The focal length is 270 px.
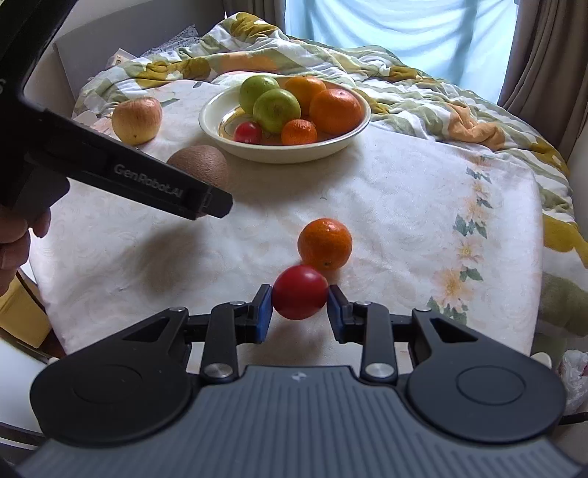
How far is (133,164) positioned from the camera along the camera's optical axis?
10.9cm

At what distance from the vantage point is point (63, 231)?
218mm

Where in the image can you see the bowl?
(209, 121)

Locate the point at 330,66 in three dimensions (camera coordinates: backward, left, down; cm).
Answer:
(-87.1, -12.0, -58.0)

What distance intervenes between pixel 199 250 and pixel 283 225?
0.233ft

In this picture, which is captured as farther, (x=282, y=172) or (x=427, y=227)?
(x=282, y=172)

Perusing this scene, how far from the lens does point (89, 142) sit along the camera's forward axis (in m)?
0.090

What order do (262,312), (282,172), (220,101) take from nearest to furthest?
(262,312), (282,172), (220,101)

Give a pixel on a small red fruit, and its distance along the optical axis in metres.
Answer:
(299, 292), 0.130 metres

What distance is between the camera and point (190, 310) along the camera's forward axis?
0.570ft

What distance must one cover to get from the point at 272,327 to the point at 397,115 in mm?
608

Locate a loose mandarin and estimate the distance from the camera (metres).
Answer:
(325,243), 0.176 metres

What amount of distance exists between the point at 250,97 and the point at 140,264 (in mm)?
225

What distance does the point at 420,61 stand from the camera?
116.4 centimetres

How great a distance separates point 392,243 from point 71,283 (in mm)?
282

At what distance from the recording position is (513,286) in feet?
0.562

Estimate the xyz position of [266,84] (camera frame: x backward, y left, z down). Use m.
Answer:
(-0.298, 0.038, -0.170)

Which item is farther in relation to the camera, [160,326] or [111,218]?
[111,218]

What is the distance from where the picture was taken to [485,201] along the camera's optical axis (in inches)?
9.54

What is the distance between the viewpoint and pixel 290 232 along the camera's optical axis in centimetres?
21.8
